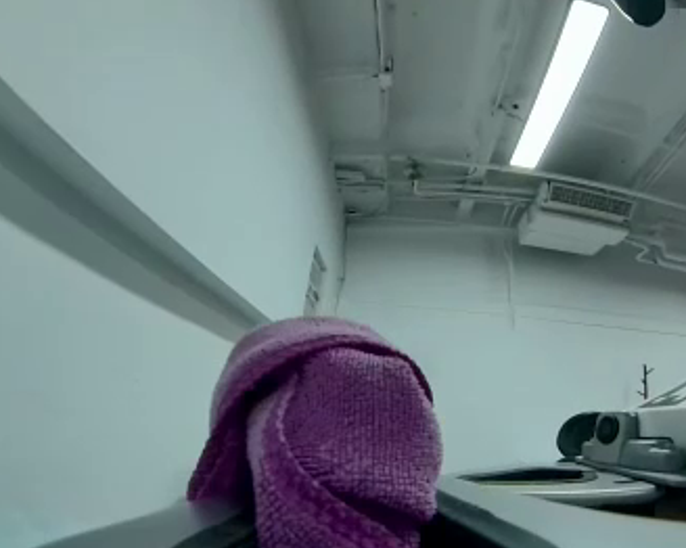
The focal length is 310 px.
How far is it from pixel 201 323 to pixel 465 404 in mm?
2276

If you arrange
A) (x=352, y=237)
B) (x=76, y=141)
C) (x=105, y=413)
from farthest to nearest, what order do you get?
(x=352, y=237) > (x=105, y=413) > (x=76, y=141)

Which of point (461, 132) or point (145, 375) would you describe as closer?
point (145, 375)

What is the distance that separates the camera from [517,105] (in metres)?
1.994

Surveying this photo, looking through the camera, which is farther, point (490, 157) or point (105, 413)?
point (490, 157)

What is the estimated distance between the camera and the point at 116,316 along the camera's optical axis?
0.786m

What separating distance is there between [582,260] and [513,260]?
2.686 feet

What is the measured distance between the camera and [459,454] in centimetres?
230.0

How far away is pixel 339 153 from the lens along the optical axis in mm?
2511

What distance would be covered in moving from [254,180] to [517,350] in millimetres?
2613

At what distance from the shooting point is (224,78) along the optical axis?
99.2cm

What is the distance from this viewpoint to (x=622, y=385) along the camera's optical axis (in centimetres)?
235.1

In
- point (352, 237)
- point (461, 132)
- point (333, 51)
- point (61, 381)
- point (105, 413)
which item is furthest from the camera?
point (352, 237)

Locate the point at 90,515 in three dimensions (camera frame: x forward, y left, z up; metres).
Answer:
(0.604, 0.743, -0.670)

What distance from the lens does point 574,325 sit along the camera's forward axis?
2.657 m

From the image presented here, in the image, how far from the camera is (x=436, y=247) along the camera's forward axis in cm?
313.1

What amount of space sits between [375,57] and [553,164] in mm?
1811

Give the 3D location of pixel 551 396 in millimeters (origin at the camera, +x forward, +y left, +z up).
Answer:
(2416, -1903, -1061)

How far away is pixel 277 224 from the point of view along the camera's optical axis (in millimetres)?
1588

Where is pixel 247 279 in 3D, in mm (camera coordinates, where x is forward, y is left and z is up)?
(1306, 401, -17)

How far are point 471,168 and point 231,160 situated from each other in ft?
7.089

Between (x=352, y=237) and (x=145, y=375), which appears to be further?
(x=352, y=237)

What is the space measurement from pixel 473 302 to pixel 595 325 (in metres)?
1.309
